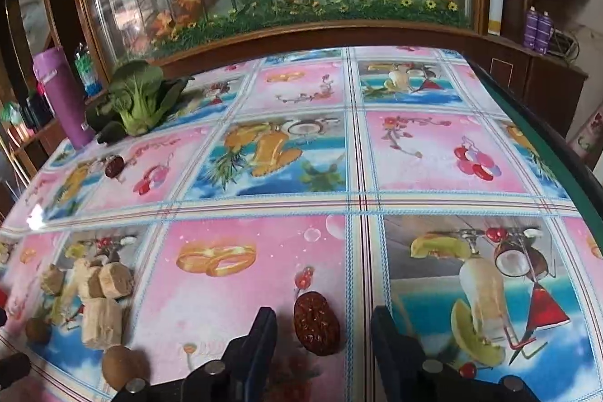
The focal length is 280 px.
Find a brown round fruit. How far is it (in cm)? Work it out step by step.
Location: (315, 320)
Edge pixels: (301, 295), (330, 354)
Apparent size = √((330 − 301)² + (354 − 295)²) = 66 px
Actual size ≈ 3.0 cm
Depth = focal length × actual size / apparent size = 280 × 3.0 / 66 = 12.7 cm
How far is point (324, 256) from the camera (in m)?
0.153
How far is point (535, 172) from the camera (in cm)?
18.6
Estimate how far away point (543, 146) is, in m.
0.212
